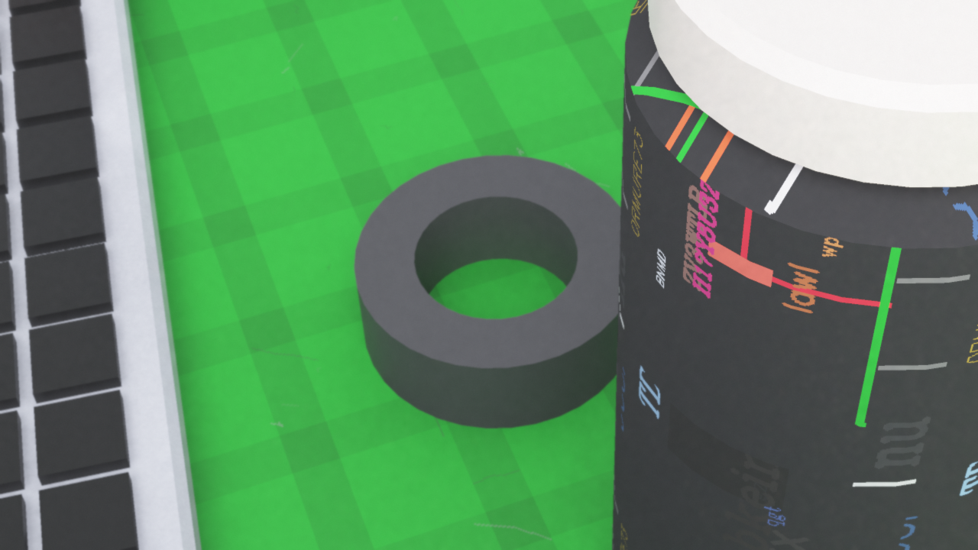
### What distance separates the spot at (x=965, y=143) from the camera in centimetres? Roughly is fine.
roughly 18 cm

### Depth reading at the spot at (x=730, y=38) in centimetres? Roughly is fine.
roughly 18 cm

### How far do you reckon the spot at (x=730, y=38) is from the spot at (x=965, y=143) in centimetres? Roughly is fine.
roughly 3 cm

